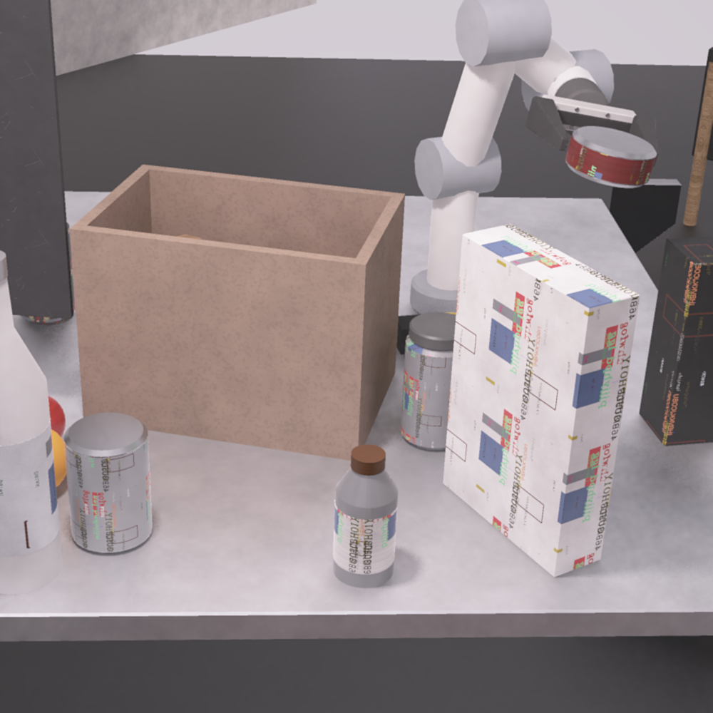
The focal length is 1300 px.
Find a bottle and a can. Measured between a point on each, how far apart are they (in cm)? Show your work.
Bottle: at (365, 520), depth ≈ 111.9 cm
Can: at (108, 482), depth ≈ 114.4 cm
Gap in the image plane ≈ 22.7 cm
Depth gap = 114.4 - 111.9 = 2.5 cm
Straight-line distance = √(gap in the image plane² + depth gap²) = √(22.7² + 2.5²) = 22.8 cm
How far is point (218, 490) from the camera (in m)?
1.281
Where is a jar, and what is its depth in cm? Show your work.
Pixel: (428, 380)
Edges: (421, 448), (432, 312)
Apparent span = √((432 - 421)² + (448 - 312)²) = 136 px
Physical span ≈ 14.2 cm
Distance from the camera = focal length · physical span / apparent span = 1300 · 14.2 / 136 = 135.7 cm
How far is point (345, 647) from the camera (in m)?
2.284
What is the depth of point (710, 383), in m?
1.359
